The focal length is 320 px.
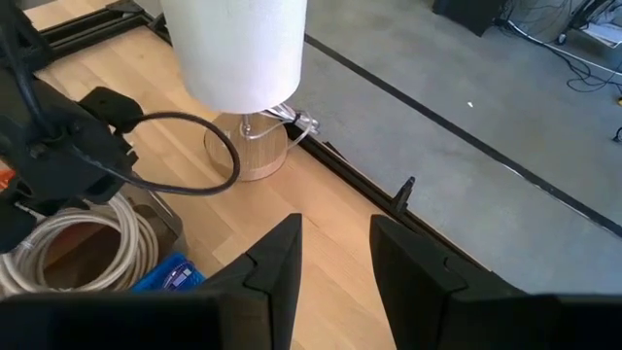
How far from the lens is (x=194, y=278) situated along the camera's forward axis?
385 mm

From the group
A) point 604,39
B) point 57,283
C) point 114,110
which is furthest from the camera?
point 604,39

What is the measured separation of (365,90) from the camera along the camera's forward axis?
1942 millimetres

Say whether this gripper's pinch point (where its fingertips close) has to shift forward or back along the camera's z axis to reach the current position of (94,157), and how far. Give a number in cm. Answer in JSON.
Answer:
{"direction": "forward", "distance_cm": 12.8}

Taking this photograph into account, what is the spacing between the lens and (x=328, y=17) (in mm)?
2336

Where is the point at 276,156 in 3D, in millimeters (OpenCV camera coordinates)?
(-55, -29, 528)

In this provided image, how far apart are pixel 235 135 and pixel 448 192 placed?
53.30 inches

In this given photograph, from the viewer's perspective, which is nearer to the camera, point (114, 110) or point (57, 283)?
point (114, 110)

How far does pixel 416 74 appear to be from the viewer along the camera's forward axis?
208.5 cm

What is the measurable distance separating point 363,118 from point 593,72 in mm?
1908

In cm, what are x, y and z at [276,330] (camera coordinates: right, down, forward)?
(-0.7, 3.2, 6.5)

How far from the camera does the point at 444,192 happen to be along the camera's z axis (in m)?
1.59

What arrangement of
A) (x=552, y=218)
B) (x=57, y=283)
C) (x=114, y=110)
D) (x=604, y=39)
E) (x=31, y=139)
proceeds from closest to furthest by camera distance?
(x=31, y=139), (x=114, y=110), (x=57, y=283), (x=552, y=218), (x=604, y=39)

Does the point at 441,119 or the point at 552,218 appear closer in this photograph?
the point at 552,218

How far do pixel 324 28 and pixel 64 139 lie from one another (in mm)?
2305

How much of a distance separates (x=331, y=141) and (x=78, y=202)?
4.599 feet

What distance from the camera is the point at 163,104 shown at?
602 mm

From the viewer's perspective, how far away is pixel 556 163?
178.9 cm

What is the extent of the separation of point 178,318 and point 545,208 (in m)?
2.01

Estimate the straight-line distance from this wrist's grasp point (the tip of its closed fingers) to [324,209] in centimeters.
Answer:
41.5

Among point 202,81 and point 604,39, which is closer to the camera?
point 202,81

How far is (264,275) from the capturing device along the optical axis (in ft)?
0.21

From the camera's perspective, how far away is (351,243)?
49.5 cm

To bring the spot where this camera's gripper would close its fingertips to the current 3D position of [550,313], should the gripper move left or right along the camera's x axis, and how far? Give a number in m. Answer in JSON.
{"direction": "right", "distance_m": 0.018}

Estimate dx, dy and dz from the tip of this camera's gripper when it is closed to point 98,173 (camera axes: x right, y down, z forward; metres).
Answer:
(-0.179, -0.018, 0.141)

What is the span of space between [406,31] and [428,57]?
307mm

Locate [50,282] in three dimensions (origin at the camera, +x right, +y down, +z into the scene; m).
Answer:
(-0.342, 0.144, 0.413)
